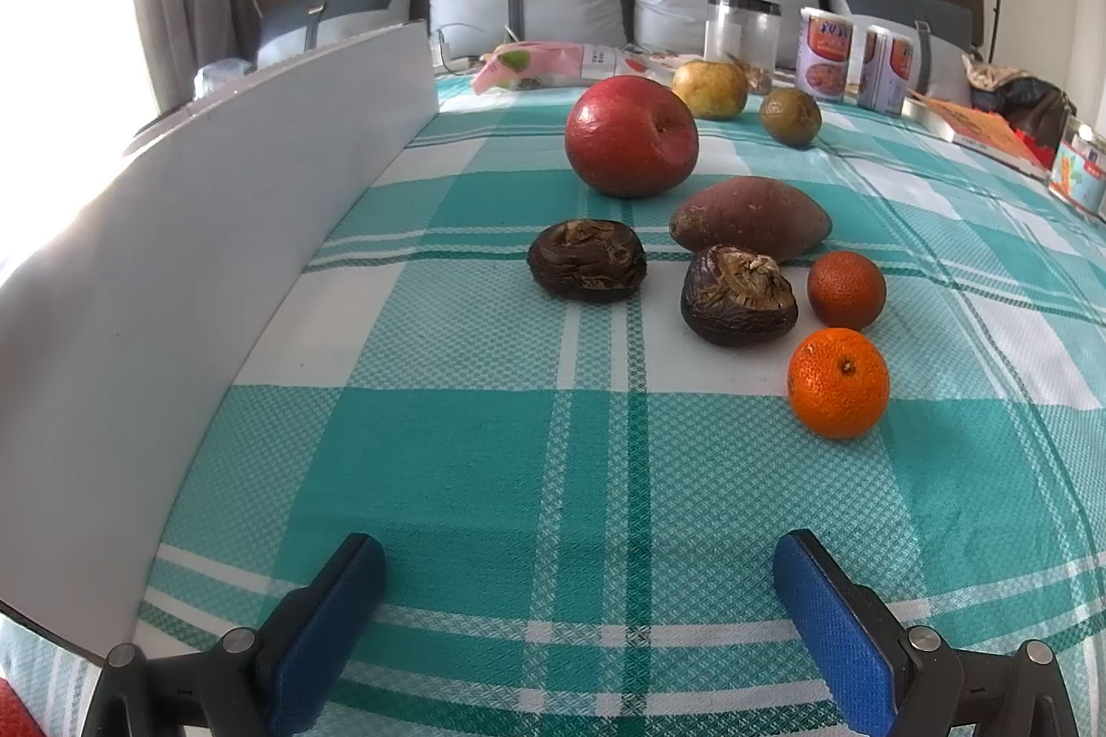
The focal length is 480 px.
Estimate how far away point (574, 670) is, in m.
0.09
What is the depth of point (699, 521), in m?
0.12
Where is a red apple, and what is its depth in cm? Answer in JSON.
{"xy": [632, 138], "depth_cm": 19.7}
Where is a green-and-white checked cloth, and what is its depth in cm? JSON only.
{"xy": [580, 697], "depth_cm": 9.0}
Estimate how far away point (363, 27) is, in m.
0.94
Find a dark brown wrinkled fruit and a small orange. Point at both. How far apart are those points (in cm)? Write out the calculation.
Dark brown wrinkled fruit: pixel (589, 260), depth ~ 16.5 cm
Small orange: pixel (839, 375), depth ~ 11.8 cm
Difference in the image plane ~ 8.1 cm
Depth difference = 16.5 - 11.8 = 4.7 cm
Distance = sqrt(difference in the image plane**2 + depth difference**2) = sqrt(8.1**2 + 4.7**2) = 9.4 cm
